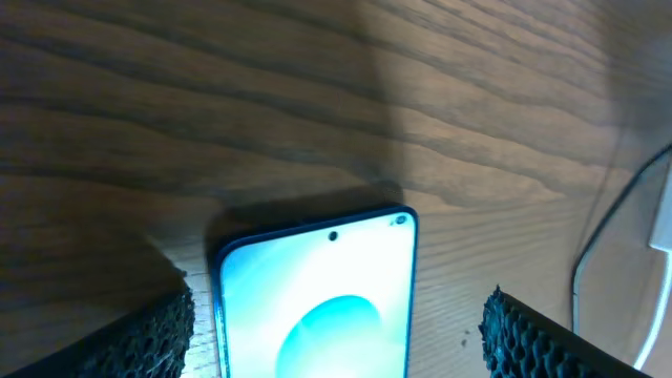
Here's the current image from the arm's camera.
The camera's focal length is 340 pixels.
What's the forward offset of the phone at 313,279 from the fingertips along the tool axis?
0.015 metres.
